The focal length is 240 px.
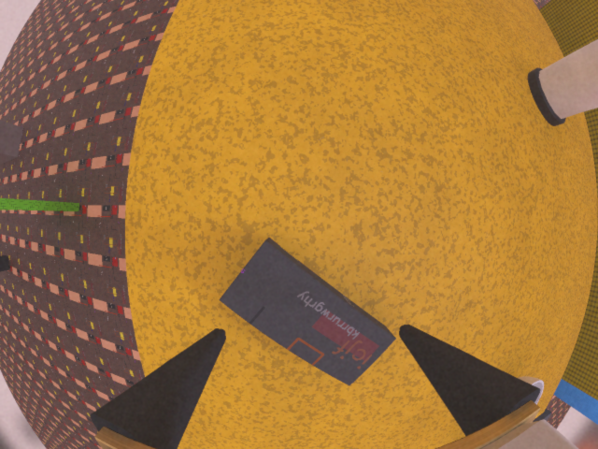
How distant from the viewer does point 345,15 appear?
169 mm

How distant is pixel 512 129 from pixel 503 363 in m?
0.286

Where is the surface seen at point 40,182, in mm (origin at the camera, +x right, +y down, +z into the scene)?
(-1624, -261, 824)

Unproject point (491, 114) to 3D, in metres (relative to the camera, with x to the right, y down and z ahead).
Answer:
(0.206, -0.118, 0.175)

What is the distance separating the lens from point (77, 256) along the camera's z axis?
2.776ft

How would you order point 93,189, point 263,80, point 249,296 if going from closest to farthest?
1. point 249,296
2. point 263,80
3. point 93,189

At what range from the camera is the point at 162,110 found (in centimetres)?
16.7

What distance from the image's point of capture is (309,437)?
0.178 metres

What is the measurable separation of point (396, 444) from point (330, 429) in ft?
0.342

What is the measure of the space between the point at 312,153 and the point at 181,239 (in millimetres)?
121

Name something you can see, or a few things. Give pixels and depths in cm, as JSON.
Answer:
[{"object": "box", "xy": [306, 314], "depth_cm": 14.8}]

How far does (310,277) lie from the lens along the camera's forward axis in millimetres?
148

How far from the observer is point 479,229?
0.177 m

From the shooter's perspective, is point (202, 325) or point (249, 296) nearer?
point (249, 296)

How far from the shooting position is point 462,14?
0.171 metres

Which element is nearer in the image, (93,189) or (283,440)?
(283,440)

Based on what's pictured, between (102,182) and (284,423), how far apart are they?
1207 millimetres

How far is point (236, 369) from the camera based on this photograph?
0.570ft
